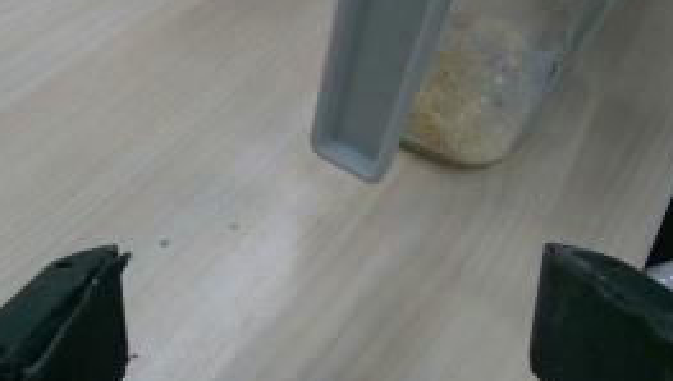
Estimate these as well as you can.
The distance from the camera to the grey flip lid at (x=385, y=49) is 121 mm.
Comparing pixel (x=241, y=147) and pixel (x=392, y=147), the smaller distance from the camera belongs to pixel (x=392, y=147).
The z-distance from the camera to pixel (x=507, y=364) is 146 mm.
